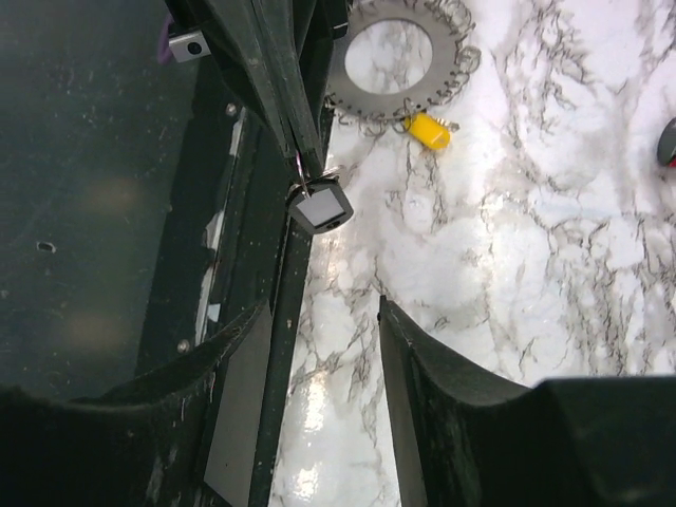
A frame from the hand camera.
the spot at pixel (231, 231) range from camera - 39.9 cm
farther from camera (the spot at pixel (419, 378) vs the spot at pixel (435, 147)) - The spot at pixel (435, 147)
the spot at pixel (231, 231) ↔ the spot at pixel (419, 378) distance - 34.3 cm
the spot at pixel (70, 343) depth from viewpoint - 40.7 cm
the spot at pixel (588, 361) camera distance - 32.1 cm
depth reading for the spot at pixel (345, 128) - 39.9 cm
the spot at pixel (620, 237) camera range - 33.4 cm
